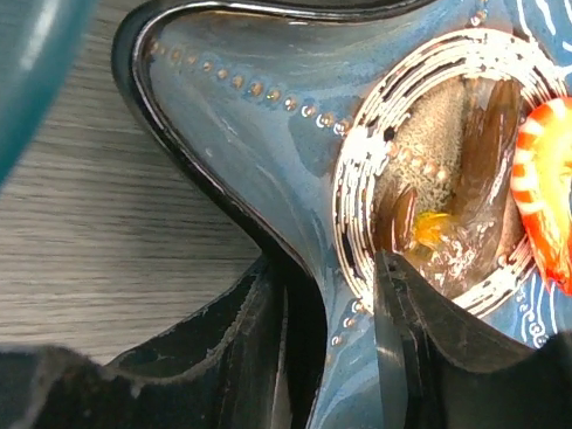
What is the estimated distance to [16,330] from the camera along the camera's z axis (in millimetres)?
132

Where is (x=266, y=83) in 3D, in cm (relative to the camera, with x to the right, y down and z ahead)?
(-0.5, -3.2, 12.5)

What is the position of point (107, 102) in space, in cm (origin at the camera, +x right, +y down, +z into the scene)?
(-4.2, -2.7, 12.5)

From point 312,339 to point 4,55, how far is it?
98mm

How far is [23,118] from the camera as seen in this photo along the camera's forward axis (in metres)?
0.119

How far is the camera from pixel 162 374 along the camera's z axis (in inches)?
2.68

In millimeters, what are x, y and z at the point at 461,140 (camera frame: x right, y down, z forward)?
(56, -24, 156)

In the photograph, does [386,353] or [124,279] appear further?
[124,279]

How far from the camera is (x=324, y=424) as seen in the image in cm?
15.2

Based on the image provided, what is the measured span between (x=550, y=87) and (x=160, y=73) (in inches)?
5.00

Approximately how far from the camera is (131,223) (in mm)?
135

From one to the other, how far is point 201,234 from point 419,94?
2.92 inches

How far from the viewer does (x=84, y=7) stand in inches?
4.63

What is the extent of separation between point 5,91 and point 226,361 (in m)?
0.083

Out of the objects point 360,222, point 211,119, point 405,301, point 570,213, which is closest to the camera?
point 405,301

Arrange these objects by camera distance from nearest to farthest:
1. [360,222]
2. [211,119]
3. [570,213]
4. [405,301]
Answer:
[405,301] < [211,119] < [360,222] < [570,213]

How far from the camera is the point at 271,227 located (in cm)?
13.1

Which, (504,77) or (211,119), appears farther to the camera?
(504,77)

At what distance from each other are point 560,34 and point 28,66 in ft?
0.507

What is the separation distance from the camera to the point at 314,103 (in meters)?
0.131

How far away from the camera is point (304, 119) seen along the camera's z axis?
131mm

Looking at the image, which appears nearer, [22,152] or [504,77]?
[22,152]

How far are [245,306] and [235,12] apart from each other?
67 millimetres
